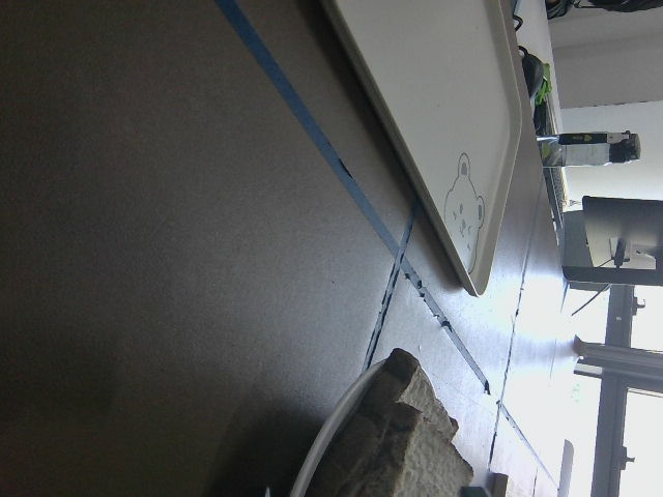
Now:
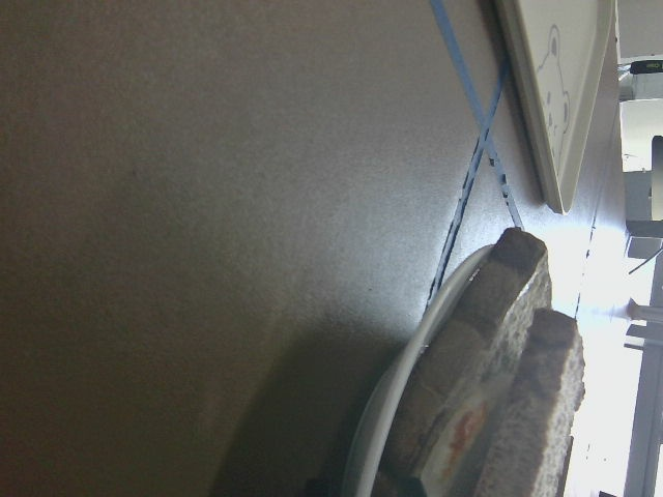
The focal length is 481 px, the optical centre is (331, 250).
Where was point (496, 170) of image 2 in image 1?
[412, 280]
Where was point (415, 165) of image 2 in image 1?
[341, 301]
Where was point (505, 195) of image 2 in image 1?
[422, 295]
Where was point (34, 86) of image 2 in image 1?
[114, 341]
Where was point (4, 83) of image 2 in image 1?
[101, 345]
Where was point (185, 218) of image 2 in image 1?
[187, 385]
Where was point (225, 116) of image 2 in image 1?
[209, 319]
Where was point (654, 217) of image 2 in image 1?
[594, 264]
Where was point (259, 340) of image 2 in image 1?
[231, 446]
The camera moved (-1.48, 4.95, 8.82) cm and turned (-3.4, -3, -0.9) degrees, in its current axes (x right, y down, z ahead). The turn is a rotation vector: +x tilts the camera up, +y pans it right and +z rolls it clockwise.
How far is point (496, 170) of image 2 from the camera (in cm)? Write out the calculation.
Match in image 1: (412, 280)
Lens distortion: small
With the camera's turn undone = (412, 280) rotated by (3.4, 3, 0.9) degrees = (438, 253)
Parallax in y = 253 − 170 = 83 px
Pixels from centre = 253 − 250 = 3 px
Depth = (focal length × move down − pixels from centre × move ahead) ÷ parallax = (481 × 4.95 − 3 × 8.82) ÷ 83 = (2380.95 − 26.46) ÷ 83 = 2354.49 ÷ 83 = 28.4 cm
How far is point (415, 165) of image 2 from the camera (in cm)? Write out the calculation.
Match in image 1: (341, 301)
Lens distortion: small
With the camera's turn undone = (341, 301) rotated by (3.4, 3, 0.9) degrees = (366, 273)
Parallax in y = 273 − 165 = 108 px
Pixels from centre = 273 − 250 = 23 px
Depth = (focal length × move down − pixels from centre × move ahead) ÷ parallax = (481 × 4.95 − 23 × 8.82) ÷ 108 = (2380.95 − 202.86) ÷ 108 = 2178.09 ÷ 108 = 20.2 cm
